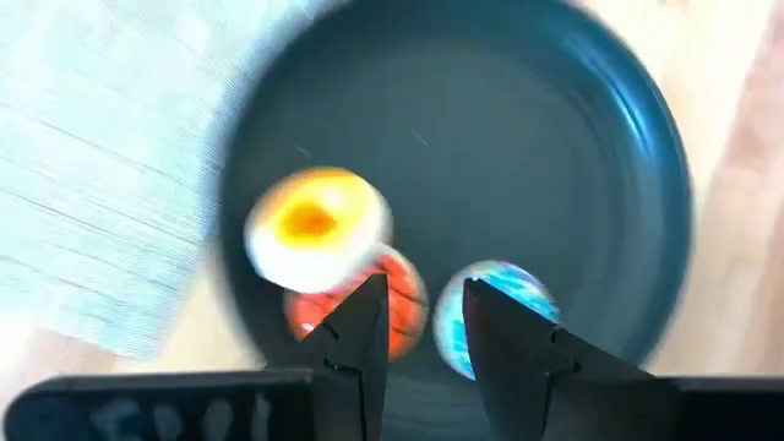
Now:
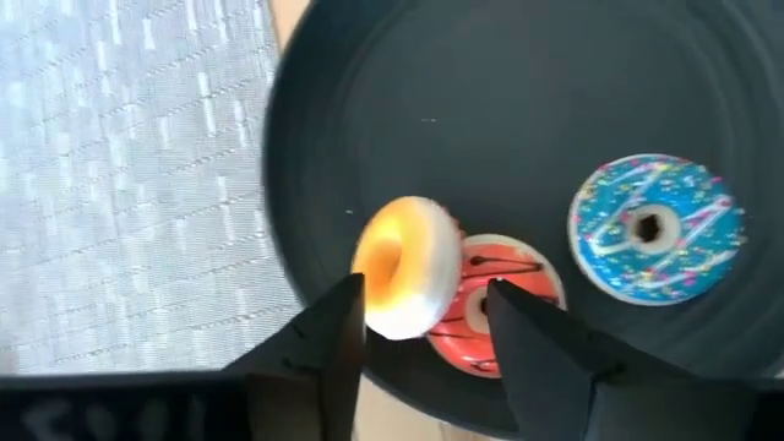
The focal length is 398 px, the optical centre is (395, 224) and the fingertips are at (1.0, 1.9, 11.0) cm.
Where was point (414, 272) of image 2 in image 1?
[341, 242]
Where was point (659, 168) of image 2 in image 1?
[529, 292]
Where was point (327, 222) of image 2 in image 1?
[277, 144]
